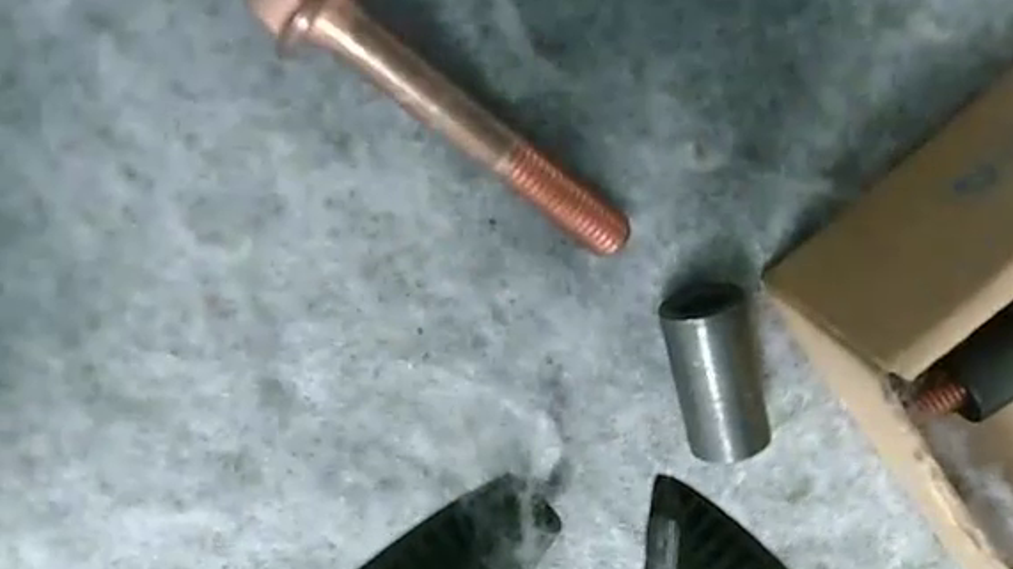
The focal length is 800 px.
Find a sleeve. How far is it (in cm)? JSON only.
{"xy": [717, 374], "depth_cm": 16.1}
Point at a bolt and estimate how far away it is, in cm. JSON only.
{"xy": [430, 94], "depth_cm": 13.3}
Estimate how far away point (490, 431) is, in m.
0.168
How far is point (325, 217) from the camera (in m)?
0.144
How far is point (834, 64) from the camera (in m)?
0.158
